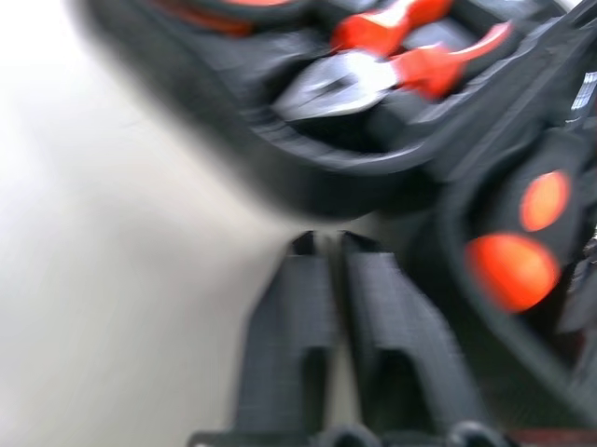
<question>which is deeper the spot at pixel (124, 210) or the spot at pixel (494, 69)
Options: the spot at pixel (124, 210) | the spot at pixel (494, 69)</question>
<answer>the spot at pixel (494, 69)</answer>
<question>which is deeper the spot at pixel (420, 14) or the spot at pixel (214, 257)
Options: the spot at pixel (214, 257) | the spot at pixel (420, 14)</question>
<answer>the spot at pixel (420, 14)</answer>
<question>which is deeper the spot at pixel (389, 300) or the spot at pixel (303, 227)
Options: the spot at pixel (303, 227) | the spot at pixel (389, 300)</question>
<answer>the spot at pixel (303, 227)</answer>
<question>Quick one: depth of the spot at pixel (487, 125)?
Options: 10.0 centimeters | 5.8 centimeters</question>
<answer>10.0 centimeters</answer>
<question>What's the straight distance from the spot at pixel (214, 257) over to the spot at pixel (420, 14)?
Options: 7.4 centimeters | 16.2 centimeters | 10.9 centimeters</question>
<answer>10.9 centimeters</answer>
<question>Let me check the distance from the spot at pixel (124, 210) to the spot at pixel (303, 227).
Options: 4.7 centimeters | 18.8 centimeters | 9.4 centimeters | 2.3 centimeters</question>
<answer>4.7 centimeters</answer>
